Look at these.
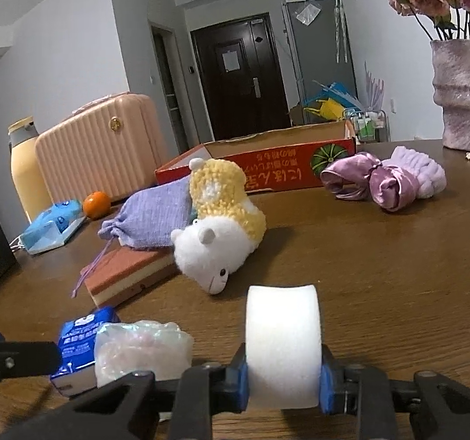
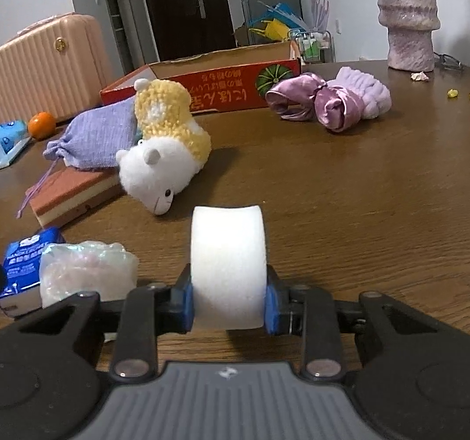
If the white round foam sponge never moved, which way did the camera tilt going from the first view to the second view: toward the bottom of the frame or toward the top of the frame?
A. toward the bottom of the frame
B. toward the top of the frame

A. toward the bottom of the frame

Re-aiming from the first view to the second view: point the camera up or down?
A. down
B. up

A. down

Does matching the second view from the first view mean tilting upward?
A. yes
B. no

B. no

